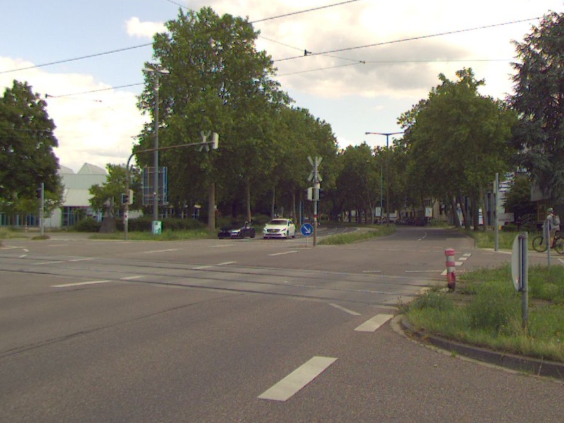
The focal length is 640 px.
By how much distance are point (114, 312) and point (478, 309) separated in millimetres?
4781

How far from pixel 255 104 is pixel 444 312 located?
159 feet

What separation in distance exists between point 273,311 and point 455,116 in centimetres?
4407

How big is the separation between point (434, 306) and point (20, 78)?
58818 mm

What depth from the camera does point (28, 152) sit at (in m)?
58.3

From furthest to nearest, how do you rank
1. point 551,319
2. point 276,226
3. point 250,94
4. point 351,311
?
point 250,94
point 276,226
point 351,311
point 551,319

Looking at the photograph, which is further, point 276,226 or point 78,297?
point 276,226

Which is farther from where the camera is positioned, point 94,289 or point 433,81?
point 433,81

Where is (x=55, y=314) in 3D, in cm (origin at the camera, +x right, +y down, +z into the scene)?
(-299, 131, 865)

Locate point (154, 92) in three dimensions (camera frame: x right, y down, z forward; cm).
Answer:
(-1026, -931, 5230)

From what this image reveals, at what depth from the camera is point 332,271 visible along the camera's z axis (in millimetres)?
15397

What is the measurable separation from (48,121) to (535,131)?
42.4m

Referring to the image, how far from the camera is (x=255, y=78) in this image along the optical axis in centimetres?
5489

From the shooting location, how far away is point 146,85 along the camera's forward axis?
5225 centimetres

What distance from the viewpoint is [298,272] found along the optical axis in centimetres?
1523

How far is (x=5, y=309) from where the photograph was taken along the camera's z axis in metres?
9.12

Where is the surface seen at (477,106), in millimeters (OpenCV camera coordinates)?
(14569, -7514, 46395)

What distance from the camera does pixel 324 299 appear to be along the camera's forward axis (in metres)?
10.3

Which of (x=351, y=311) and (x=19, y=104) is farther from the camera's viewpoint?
(x=19, y=104)

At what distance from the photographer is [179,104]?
169 feet

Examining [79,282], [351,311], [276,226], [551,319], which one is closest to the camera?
[551,319]

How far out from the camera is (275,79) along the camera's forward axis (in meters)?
55.4

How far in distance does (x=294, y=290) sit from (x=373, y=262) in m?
6.64
